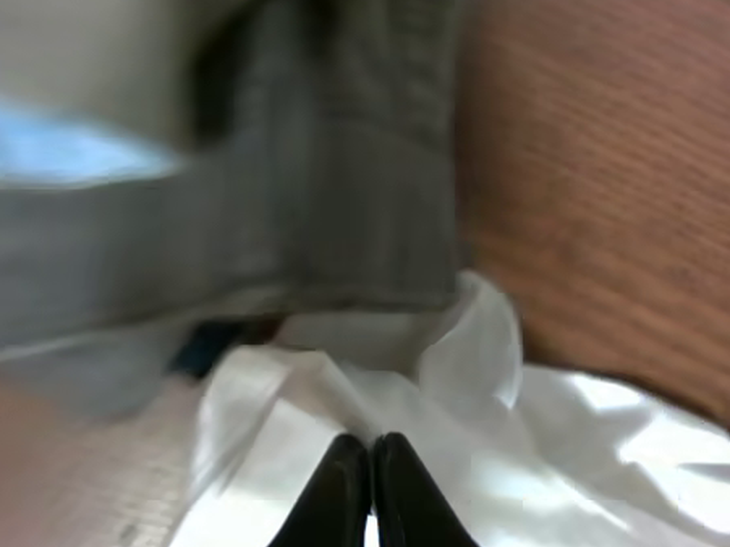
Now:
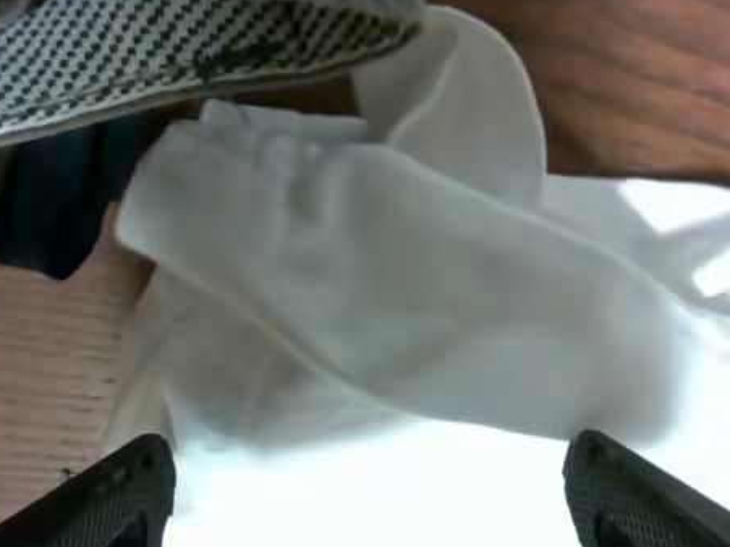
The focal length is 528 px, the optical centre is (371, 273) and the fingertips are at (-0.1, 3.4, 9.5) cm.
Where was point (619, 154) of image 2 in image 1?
[569, 353]
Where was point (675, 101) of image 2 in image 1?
[608, 323]
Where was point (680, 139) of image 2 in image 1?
[611, 350]
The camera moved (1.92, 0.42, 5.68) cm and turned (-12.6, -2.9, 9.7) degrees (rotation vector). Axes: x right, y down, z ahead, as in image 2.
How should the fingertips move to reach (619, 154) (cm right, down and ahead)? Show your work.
Same point in image 1: (569, 353)
Lens distortion: small
Without the rotation = (569, 353) rotated by (12.6, 2.9, -9.7) degrees = (601, 200)
Disparity in y = 200 - 154 = 46 px
Pixels from centre = 200 - 273 = -73 px
Depth = (focal length * move down - pixels from centre * move ahead) / disparity = (528 * 0.42 - (-73) * 5.68) / 46 = (221.76 - (-414.64)) / 46 = 636.4 / 46 = 13.8 cm
Right of the camera = (x - centre x) * depth / focal length = (619 - 371) * 13.8 / 528 = 6.5 cm
Down from the camera = (y - centre y) * depth / focal length = (154 - 273) * 13.8 / 528 = -3.1 cm
From the fingertips = (right, down, depth) - fingertips = (6.5, -3.1, 13.8) - (-0.1, 3.4, 9.5) = (6.6, -6.5, 4.3) cm
Is that point where the fingertips would close? no
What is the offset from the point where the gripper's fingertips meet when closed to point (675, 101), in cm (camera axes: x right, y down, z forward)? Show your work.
Same point in image 1: (608, 323)
Lens distortion: small
Without the rotation = (608, 323) rotated by (12.6, 2.9, -9.7) degrees = (639, 162)
Disparity in y = 162 - 101 = 61 px
Pixels from centre = 162 - 273 = -111 px
Depth = (focal length * move down - pixels from centre * move ahead) / disparity = (528 * 0.42 - (-111) * 5.68) / 61 = (221.76 - (-630.48)) / 61 = 852.24 / 61 = 14.0 cm
Right of the camera = (x - centre x) * depth / focal length = (675 - 371) * 14.0 / 528 = 8.1 cm
Down from the camera = (y - centre y) * depth / focal length = (101 - 273) * 14.0 / 528 = -4.6 cm
From the fingertips = (right, down, depth) - fingertips = (8.1, -4.6, 14.0) - (-0.1, 3.4, 9.5) = (8.2, -8.0, 4.5) cm
Is that point where the fingertips would close? no
